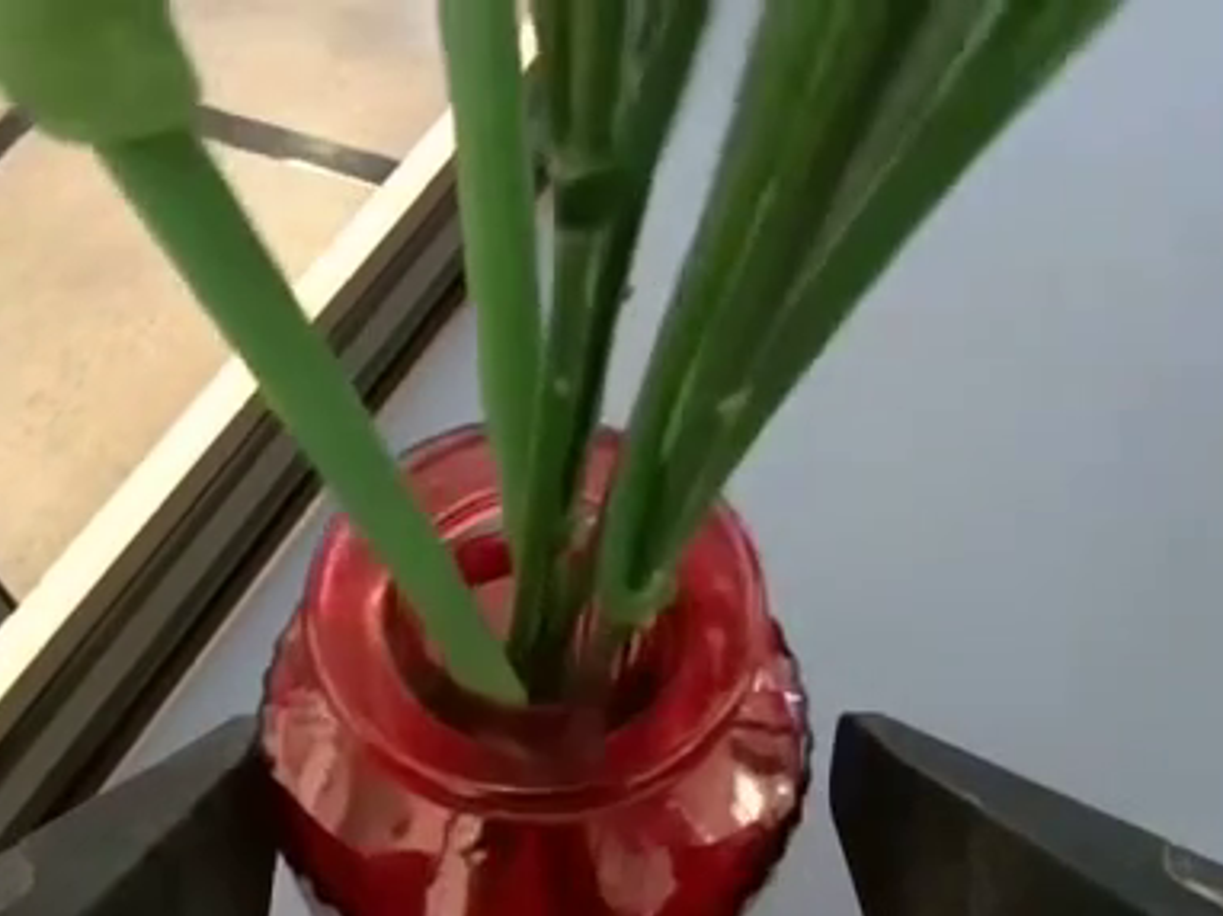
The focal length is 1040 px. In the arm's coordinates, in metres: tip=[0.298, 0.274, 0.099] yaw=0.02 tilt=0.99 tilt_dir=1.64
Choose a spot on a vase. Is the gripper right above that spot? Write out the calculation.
Vase: pixel (533, 783)
Spot straight below the gripper: (557, 767)
Offset right in the image ≈ -0.002 m
Offset up in the image ≈ -0.014 m
Image right, in the arm's axes = (cos(yaw), sin(yaw)) = (cos(0.02), sin(0.02)) = (1.000, 0.020)
Image up, in the arm's axes = (-sin(yaw), cos(yaw)) = (-0.020, 1.000)
Move = offset right × image right + offset up × image up = -0.002 × (1.000, 0.020) + (-0.014) × (-0.020, 1.000) = (-0.002, -0.014) m
New position = tip + move = (0.298, 0.274) + (-0.002, -0.014) = (0.296, 0.260) m
Distance to move = √((-0.002)² + (-0.014)²) = 0.014 m
Lined up (within 0.02 m)? 0.014 < 0.02, so yes
